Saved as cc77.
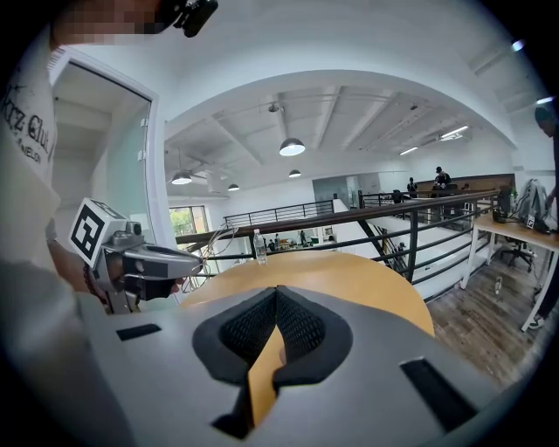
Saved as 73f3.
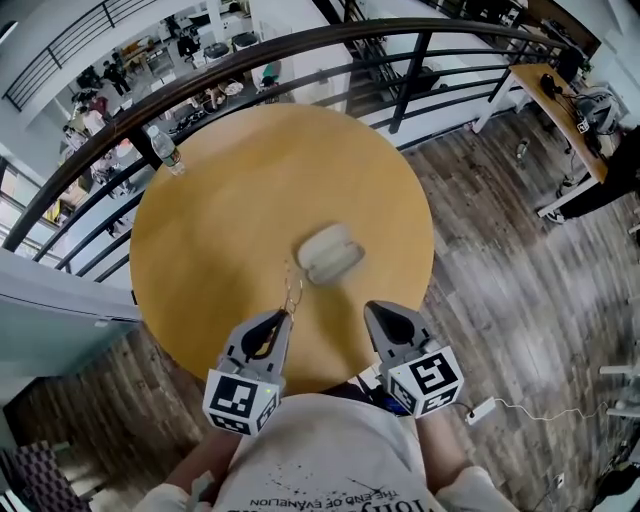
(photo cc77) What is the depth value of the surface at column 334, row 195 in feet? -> approximately 20.4 feet
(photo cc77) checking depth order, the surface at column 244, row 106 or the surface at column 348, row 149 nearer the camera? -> the surface at column 244, row 106
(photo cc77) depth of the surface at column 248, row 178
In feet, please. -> approximately 20.9 feet
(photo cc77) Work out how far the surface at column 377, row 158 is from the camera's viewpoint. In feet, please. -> approximately 17.8 feet
